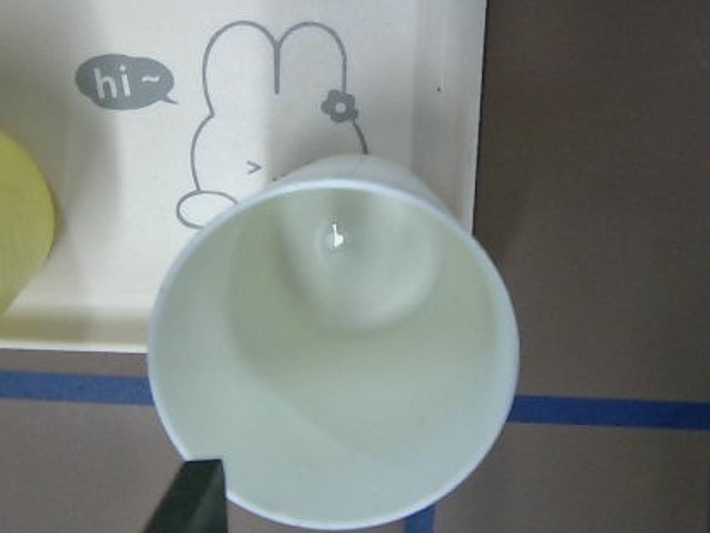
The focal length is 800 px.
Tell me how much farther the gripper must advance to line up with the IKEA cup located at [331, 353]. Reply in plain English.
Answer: 7.8 cm along the approach axis.
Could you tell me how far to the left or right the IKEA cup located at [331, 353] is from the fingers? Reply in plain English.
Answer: Something like 3.8 cm to the left.
